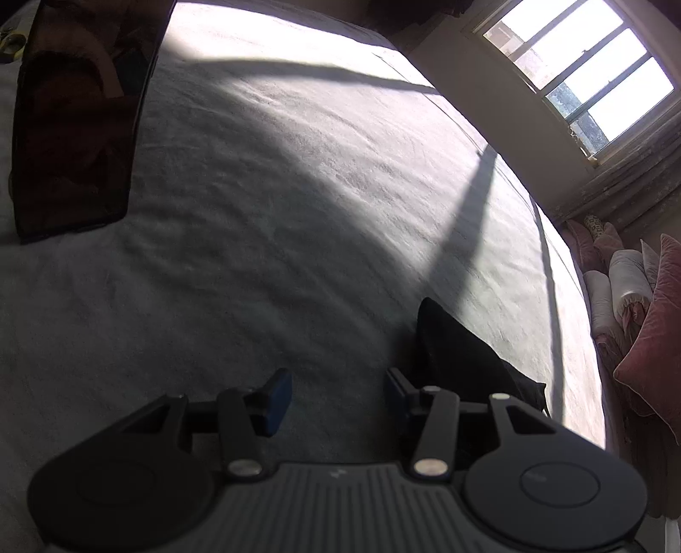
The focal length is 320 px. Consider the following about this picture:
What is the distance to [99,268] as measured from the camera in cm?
12.8

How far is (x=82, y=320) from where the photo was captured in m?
0.113

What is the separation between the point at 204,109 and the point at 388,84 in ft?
2.050

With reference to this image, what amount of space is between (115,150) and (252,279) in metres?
0.110

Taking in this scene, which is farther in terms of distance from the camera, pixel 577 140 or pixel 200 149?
pixel 577 140

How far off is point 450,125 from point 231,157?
0.853 m

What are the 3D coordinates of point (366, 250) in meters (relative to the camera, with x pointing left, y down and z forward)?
(-0.023, -0.040, 0.254)

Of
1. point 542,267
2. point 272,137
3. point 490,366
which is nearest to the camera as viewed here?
point 490,366

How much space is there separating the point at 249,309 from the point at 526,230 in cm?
79.3

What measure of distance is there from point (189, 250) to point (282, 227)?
2.72 inches

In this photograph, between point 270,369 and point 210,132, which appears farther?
point 210,132

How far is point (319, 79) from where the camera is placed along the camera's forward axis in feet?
1.327

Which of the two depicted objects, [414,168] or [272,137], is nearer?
[272,137]

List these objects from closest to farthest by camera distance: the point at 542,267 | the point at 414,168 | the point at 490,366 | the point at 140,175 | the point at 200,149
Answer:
1. the point at 140,175
2. the point at 200,149
3. the point at 490,366
4. the point at 414,168
5. the point at 542,267

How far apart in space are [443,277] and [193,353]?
253 millimetres

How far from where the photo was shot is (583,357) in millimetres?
585

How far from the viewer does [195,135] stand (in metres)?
0.206

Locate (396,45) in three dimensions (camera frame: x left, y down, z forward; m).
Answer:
(-0.410, -1.805, 1.689)

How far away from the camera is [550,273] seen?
0.691m

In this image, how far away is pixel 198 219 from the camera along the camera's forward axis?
0.176 metres

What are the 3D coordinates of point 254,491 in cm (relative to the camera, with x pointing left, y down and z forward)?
(1.7, 3.8, 5.4)

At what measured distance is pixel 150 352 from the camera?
128 millimetres

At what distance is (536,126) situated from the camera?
1.694m
